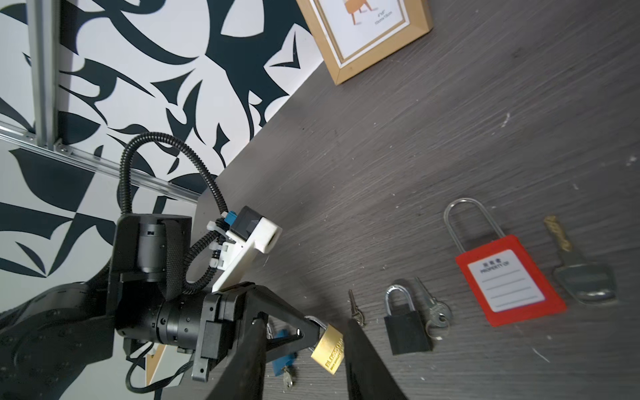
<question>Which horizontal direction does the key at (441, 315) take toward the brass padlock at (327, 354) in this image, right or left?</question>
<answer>left</answer>
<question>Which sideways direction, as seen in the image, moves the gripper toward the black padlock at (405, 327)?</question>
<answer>right</answer>
